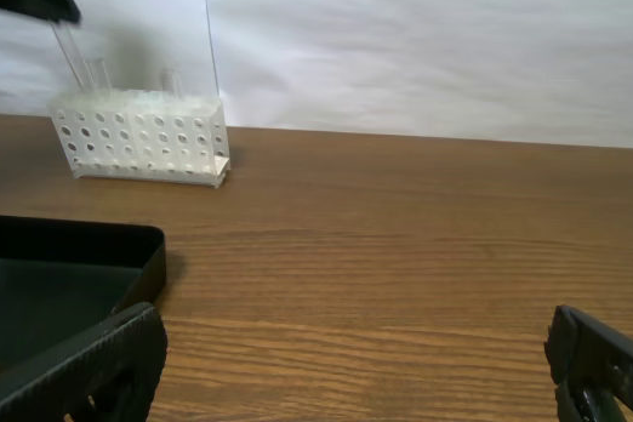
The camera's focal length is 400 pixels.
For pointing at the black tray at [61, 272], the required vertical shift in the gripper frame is down.
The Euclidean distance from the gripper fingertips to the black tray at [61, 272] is 35 cm.
